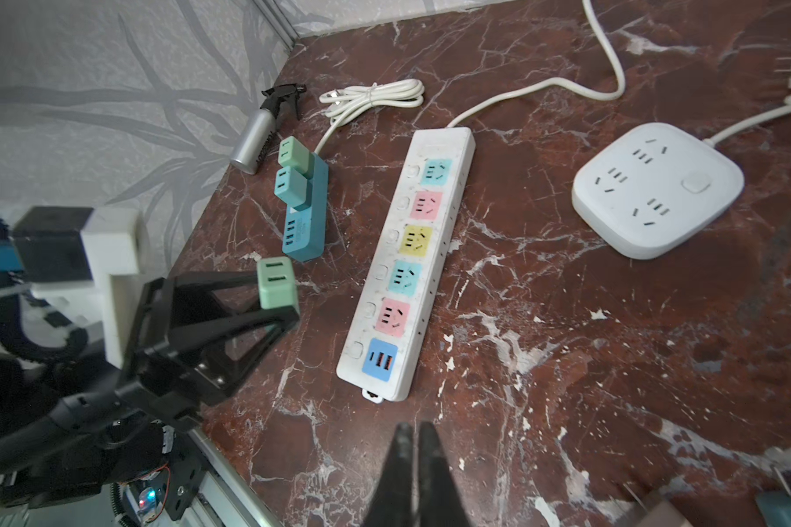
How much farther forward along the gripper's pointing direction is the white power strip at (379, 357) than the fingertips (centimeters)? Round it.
17
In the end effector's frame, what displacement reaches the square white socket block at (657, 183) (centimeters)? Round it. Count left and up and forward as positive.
-21, +3, +19
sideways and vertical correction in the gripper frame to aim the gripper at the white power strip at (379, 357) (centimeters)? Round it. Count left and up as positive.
+3, -13
